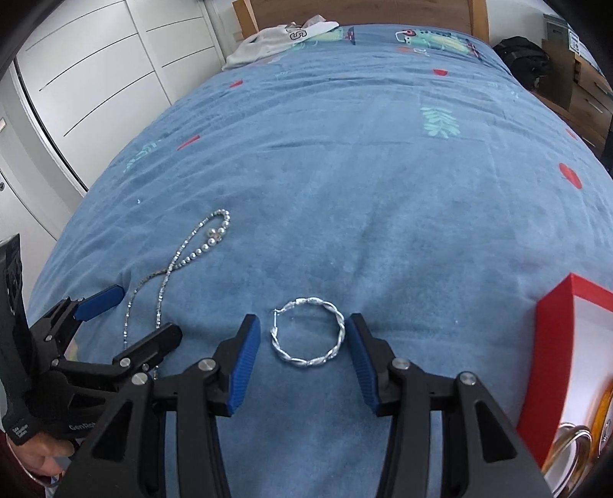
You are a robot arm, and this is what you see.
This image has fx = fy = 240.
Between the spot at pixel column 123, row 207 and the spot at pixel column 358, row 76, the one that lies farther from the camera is the spot at pixel column 358, row 76.
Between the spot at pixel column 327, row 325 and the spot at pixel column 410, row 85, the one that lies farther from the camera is the spot at pixel column 410, row 85.
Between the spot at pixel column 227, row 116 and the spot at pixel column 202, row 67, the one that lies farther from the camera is the spot at pixel column 202, row 67.
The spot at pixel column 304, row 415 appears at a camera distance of 91 mm.
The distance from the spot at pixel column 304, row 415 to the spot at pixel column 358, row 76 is 490 mm.
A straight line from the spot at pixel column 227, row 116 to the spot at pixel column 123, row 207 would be 217 mm long.
